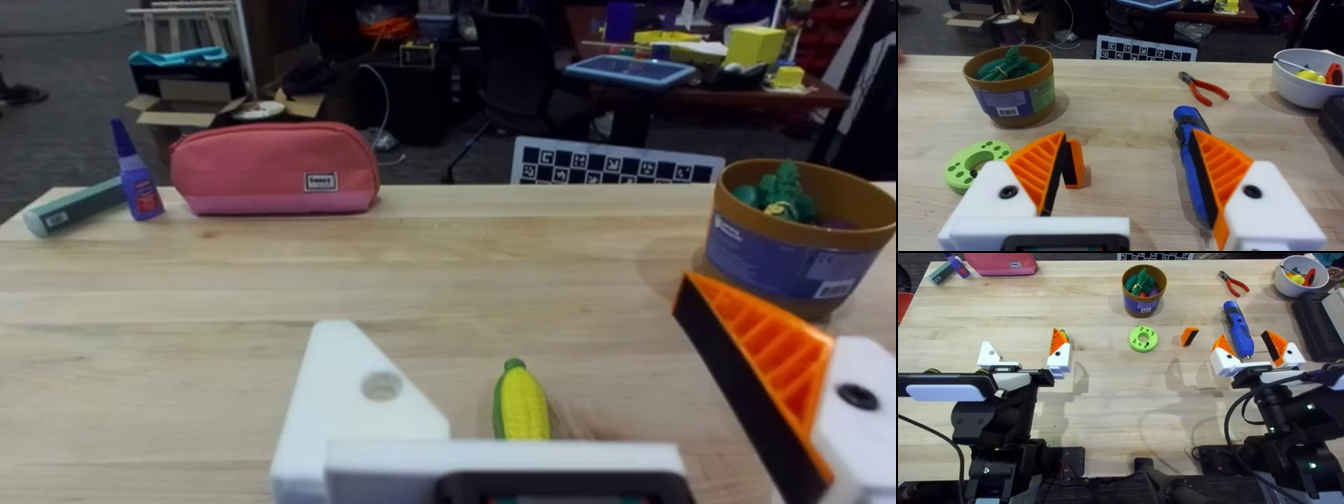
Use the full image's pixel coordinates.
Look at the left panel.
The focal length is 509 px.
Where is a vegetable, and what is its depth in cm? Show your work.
Pixel: (521, 400)
Edges: (493, 398), (544, 398)
Apparent span = 544 − 493 = 51 px
Real span ≈ 3.4 cm
Depth = focal length × real span ÷ apparent span = 509 × 3.4 ÷ 51 = 33.9 cm
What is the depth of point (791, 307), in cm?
43.1
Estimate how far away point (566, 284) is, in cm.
48.9
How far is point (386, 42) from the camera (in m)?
3.745
